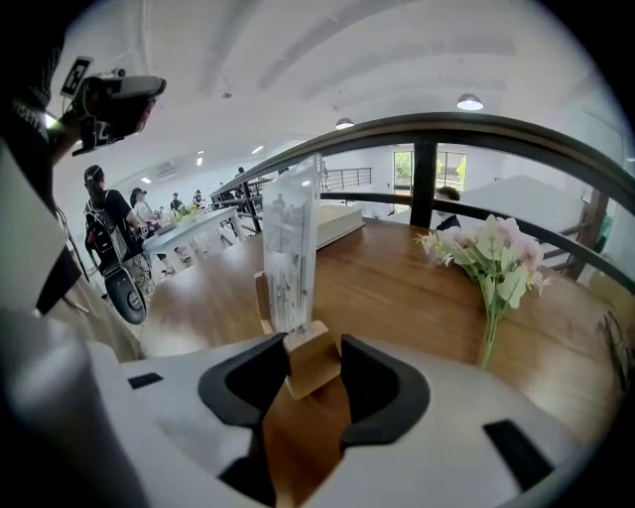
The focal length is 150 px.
Query: Is the spot at (421, 279) set back farther from the camera than the spot at (417, 182)?
A) No B) Yes
Result: A) No
Query: Find the real distance, not the image one, between the spot at (338, 248) and the spot at (221, 314).
A) 23.9 cm B) 12.7 cm
Result: A) 23.9 cm
Query: Which is farther from the spot the photo was taken from, the spot at (236, 215) or the spot at (334, 223)?
A) the spot at (236, 215) B) the spot at (334, 223)
Result: A) the spot at (236, 215)
Query: farther from camera: the spot at (391, 225) or the spot at (338, 248)?
A) the spot at (391, 225) B) the spot at (338, 248)
Result: A) the spot at (391, 225)
Query: Guess how far the spot at (221, 314) is from the lens.
A) 40.1 cm B) 82.0 cm C) 19.6 cm
Result: C) 19.6 cm
